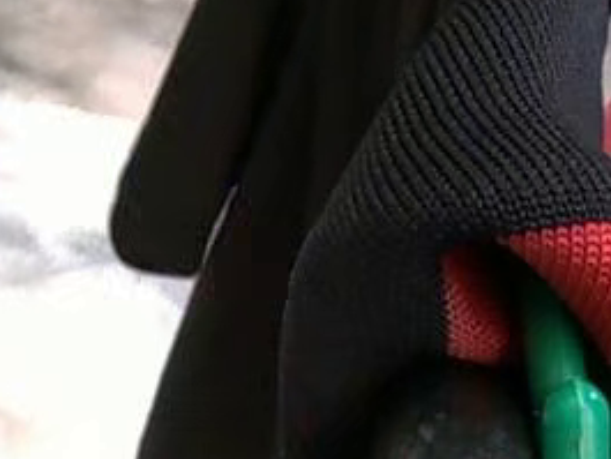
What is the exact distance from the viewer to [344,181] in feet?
0.28

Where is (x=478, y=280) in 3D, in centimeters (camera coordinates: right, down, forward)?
(1.4, 0.4, 7.5)

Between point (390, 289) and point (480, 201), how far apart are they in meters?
0.01

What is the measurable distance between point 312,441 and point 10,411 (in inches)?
33.38

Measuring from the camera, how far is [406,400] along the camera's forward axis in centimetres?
7.5

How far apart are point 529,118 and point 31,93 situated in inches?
42.34

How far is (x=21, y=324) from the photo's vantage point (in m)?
0.94

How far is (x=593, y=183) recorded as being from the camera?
0.234ft

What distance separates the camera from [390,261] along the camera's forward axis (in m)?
0.08

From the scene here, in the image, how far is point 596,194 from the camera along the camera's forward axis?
70 millimetres

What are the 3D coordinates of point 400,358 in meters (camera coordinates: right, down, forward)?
(0.008, 0.011, 0.078)

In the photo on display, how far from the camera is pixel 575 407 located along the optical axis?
0.06 m

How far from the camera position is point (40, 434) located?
872mm

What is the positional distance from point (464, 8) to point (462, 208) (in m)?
0.04

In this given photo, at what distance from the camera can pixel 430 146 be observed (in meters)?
0.08

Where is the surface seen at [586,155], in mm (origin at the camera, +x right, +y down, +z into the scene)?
(23, -6, 75)
